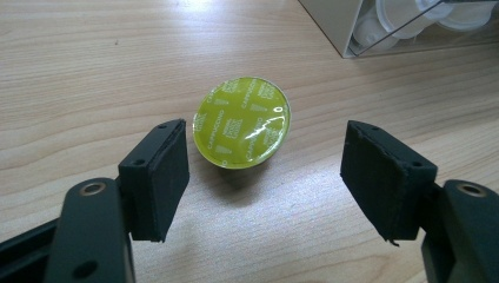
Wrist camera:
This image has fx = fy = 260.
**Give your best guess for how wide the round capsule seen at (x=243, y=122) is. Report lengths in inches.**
roughly 2 in

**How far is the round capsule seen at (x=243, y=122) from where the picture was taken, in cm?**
roughly 13 cm

